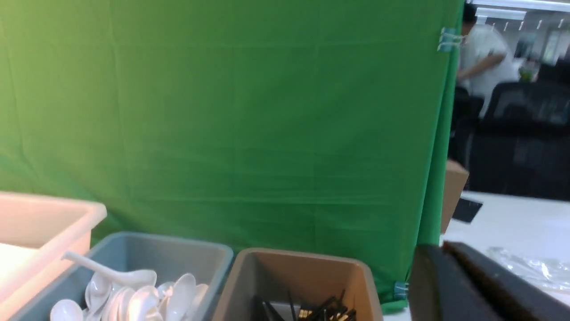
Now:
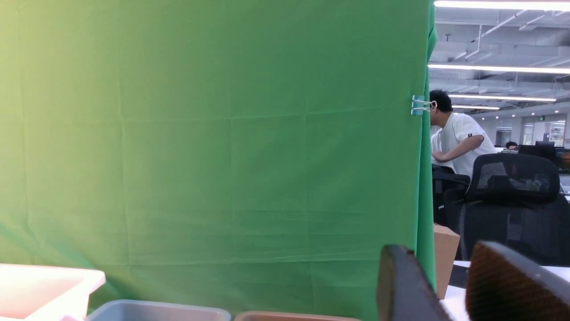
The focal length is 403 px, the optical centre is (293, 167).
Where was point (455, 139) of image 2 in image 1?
[474, 56]
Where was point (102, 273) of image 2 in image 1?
[103, 205]
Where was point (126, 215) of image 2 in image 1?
[124, 149]
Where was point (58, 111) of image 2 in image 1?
[41, 32]
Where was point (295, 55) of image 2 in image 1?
out of view
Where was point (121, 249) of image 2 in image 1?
[121, 182]
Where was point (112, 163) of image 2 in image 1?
[105, 93]
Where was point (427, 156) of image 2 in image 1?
[449, 98]
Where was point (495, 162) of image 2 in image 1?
[515, 89]
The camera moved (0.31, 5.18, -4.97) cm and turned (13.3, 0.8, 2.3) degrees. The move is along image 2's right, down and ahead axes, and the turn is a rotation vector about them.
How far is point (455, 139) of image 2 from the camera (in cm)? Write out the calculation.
In image 1: (474, 56)
Lens distortion: small
Corrected for the turn = (474, 56) rotated by (-13.3, -0.8, -2.3) degrees = (458, 146)
Parallax in y = 146 − 139 = 7 px, too small to triangulate
Depth by eye ≈ 268.3 cm
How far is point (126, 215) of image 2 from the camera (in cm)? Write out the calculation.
In image 1: (124, 149)
Lens distortion: small
Corrected for the turn = (124, 149) rotated by (-13.3, -0.8, -2.3) degrees = (115, 251)
Parallax in y = 251 − 215 = 36 px
Pixels from centre = 251 − 167 = 84 px
Depth = (focal length × move down − pixels from centre × move ahead) / parallax = (403 × 5.18 − 84 × (-4.97)) / 36 = (2087.54 − (-417.48)) / 36 = 2505.02 / 36 = 69.6 cm
